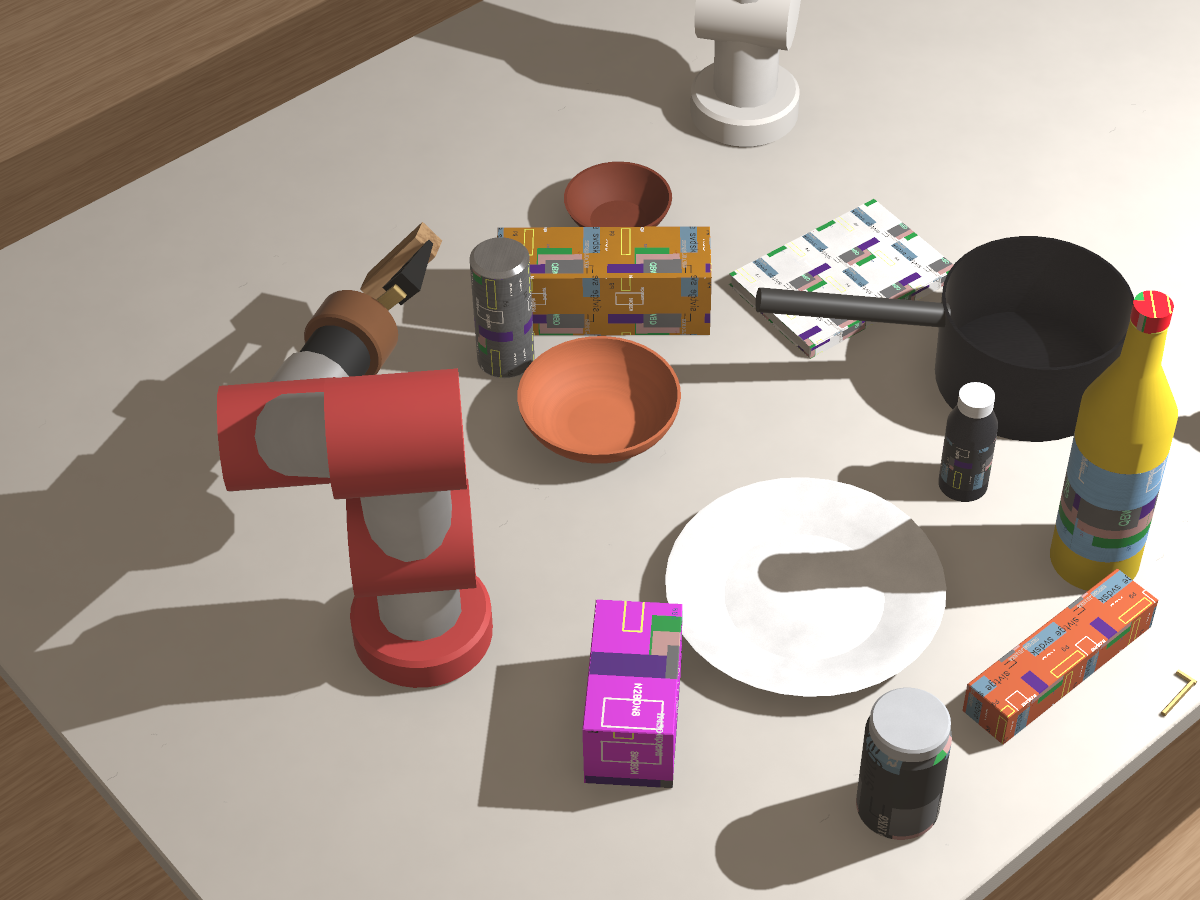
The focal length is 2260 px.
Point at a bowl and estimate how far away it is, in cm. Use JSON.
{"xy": [599, 399], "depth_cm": 205.8}
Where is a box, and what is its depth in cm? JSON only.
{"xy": [632, 694], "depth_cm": 175.2}
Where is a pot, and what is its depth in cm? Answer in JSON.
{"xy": [1009, 320], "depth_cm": 211.9}
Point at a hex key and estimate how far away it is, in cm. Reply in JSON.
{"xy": [1181, 693], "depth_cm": 183.0}
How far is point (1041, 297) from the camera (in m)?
2.110
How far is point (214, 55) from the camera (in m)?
3.545
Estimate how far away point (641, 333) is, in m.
2.116
